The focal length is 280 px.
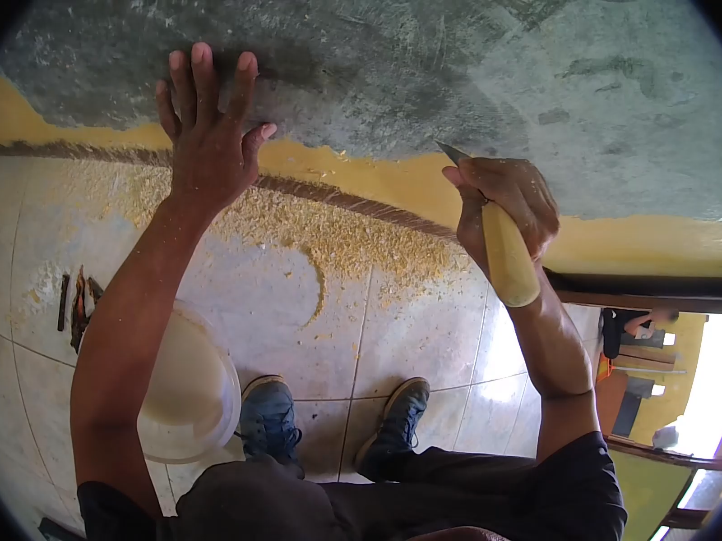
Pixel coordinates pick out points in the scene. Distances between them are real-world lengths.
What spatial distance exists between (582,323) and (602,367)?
3.340ft

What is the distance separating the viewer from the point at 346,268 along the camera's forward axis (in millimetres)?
533

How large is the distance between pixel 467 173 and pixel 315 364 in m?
0.442

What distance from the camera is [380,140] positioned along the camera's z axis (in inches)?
10.08

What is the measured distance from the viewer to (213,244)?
41.5cm

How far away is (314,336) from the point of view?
50.6 centimetres

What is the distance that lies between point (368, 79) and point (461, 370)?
72.8 cm

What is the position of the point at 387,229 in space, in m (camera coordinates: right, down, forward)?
(0.055, -0.086, 0.575)

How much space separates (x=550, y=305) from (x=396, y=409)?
0.436 meters

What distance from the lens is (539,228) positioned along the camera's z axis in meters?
0.156

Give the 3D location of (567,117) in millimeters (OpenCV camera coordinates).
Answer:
(155, -116, 141)

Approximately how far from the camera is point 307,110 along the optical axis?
216 millimetres

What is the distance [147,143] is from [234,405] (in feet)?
1.213

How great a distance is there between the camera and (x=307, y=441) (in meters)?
0.492

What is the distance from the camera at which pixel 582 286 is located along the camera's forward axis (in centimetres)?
74.4

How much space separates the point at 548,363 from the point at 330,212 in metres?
0.434

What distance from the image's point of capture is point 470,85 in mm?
149

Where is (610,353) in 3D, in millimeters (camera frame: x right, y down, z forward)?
(1895, 625, 1397)
